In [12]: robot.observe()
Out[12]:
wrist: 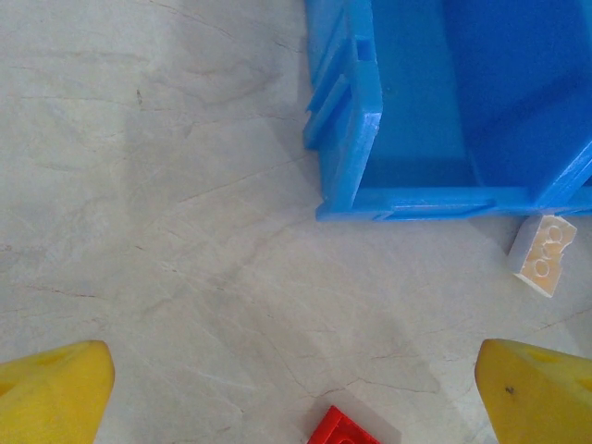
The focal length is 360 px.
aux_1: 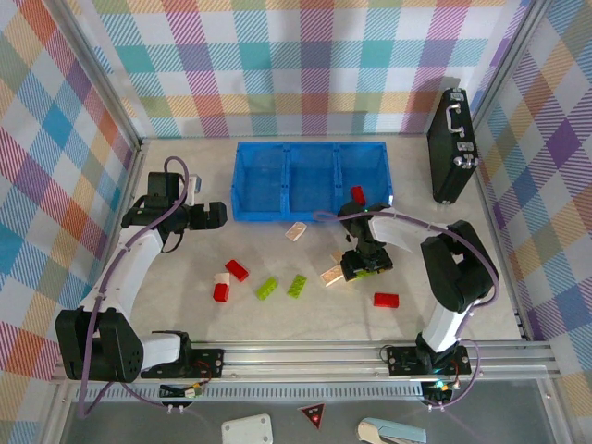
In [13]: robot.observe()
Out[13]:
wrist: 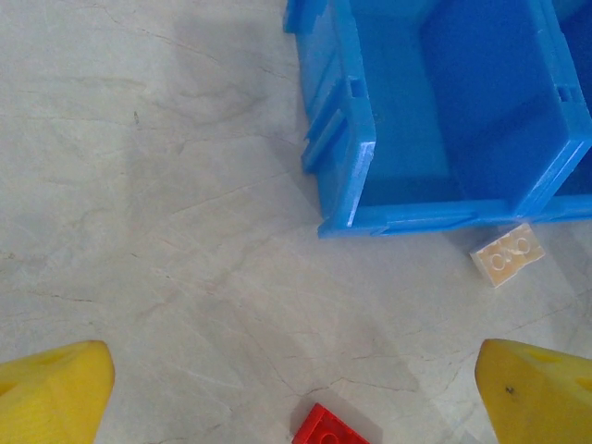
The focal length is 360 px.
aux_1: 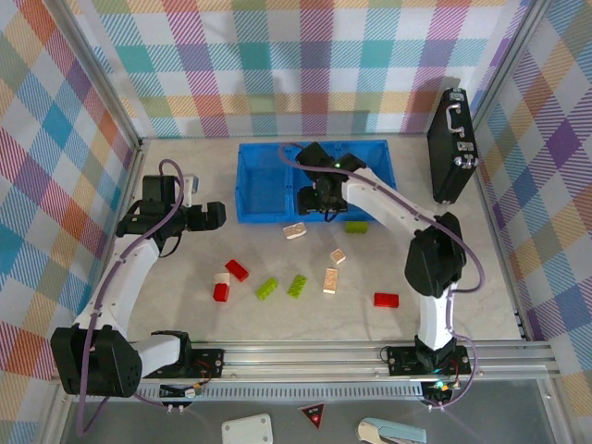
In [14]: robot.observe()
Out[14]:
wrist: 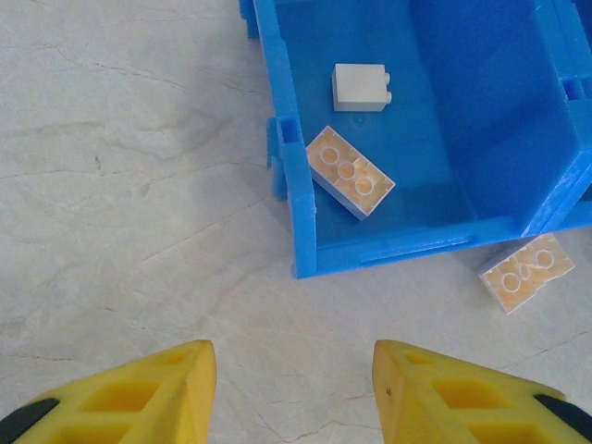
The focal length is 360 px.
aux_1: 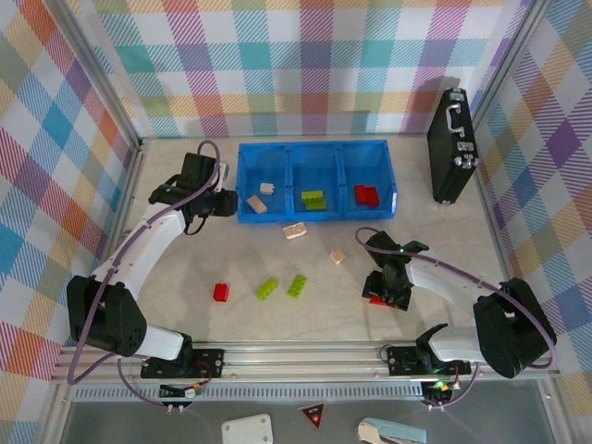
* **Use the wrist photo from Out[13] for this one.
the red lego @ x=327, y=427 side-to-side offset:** 2.4 cm right.
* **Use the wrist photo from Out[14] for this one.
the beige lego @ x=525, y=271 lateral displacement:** 16.6 cm right.
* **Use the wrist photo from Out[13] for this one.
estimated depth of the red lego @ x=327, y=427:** 24.1 cm.
